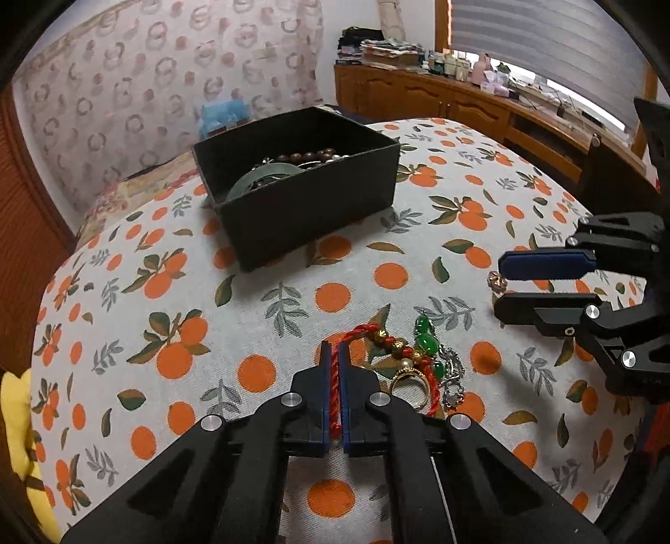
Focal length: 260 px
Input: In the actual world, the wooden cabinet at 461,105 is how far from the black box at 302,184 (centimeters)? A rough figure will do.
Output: 143 centimeters
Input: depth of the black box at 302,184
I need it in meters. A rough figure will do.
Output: 0.14 meters
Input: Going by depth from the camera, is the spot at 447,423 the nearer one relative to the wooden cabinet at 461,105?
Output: Yes
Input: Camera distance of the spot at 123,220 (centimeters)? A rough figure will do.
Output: 22 centimeters
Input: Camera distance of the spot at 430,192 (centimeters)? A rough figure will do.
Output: 21 centimeters
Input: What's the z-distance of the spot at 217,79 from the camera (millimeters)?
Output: 1261 millimeters
